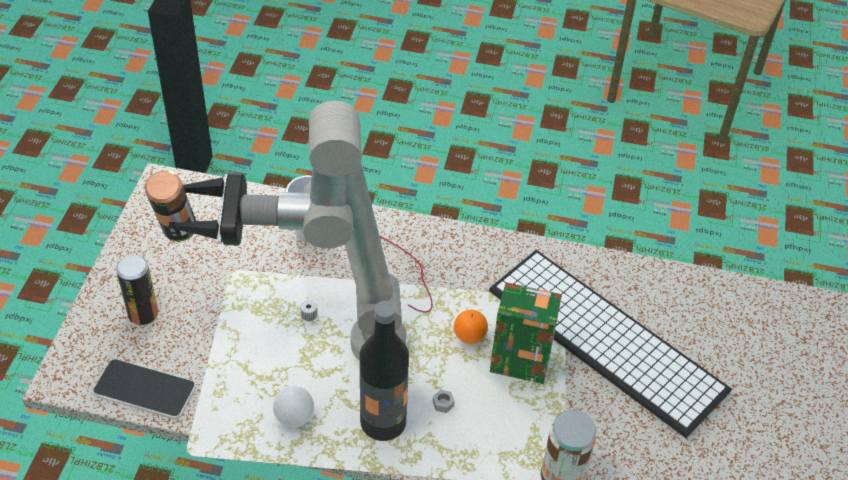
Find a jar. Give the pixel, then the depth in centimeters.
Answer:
(569,447), 173.8 centimeters

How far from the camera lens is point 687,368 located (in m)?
1.995

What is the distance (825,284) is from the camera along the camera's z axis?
132.14 inches

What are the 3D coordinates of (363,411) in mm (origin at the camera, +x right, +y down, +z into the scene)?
(-96, 273, 1865)

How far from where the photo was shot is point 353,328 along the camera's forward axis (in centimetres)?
200.5

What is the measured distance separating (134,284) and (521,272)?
682 mm

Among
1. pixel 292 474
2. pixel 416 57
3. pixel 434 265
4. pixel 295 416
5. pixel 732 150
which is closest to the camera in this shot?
pixel 295 416

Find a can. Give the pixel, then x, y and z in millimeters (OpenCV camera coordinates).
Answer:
(137, 289), at (-479, 83, 1961)

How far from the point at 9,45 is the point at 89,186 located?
0.747 meters

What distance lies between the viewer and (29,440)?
2933mm

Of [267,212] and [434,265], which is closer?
[267,212]

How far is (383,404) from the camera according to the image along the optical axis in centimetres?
181.9

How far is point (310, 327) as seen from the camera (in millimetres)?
2046

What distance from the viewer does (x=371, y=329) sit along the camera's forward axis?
6.313ft

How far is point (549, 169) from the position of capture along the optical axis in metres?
3.623

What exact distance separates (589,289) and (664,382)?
22.7cm

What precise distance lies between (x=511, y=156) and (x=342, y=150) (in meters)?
2.085

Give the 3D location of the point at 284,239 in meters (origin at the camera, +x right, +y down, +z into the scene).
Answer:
(-0.259, -0.001, 2.179)
